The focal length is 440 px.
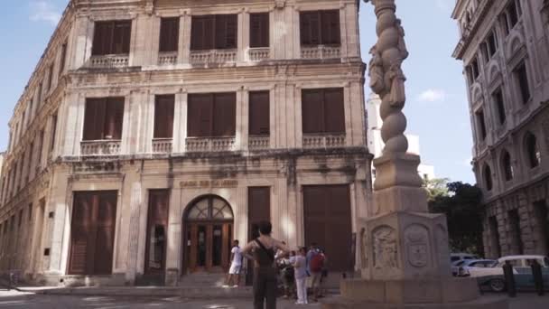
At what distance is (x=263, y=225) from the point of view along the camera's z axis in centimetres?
576

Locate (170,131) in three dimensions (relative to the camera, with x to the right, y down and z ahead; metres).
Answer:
(-4.58, -1.01, 19.30)

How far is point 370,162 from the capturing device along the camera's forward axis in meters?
18.4

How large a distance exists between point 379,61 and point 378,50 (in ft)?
0.98

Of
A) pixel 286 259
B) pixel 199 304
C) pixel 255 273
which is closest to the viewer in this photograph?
pixel 255 273

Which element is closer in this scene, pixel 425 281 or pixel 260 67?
pixel 425 281

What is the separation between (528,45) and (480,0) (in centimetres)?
911

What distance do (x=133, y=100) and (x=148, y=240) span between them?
6249 millimetres

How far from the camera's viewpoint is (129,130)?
63.3 ft

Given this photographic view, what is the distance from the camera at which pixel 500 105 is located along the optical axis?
3005 centimetres

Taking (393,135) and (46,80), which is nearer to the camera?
(393,135)

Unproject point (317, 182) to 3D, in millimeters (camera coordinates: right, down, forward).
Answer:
(1773, 1138, 18141)

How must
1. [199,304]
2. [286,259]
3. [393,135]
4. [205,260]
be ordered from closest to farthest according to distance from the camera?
[393,135], [199,304], [286,259], [205,260]

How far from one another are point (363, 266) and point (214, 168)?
11.9m

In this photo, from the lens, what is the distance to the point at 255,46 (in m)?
20.1

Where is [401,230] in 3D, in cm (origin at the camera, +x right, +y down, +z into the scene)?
(191, 115, 660)

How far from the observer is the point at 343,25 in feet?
65.6

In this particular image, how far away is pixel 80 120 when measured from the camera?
19.6 metres

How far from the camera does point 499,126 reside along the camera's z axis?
97.1 ft

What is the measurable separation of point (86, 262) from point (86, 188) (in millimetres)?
3102

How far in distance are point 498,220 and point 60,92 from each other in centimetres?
2739

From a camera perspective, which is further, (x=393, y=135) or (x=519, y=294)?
(x=519, y=294)

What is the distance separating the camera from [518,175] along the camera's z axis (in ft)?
85.7
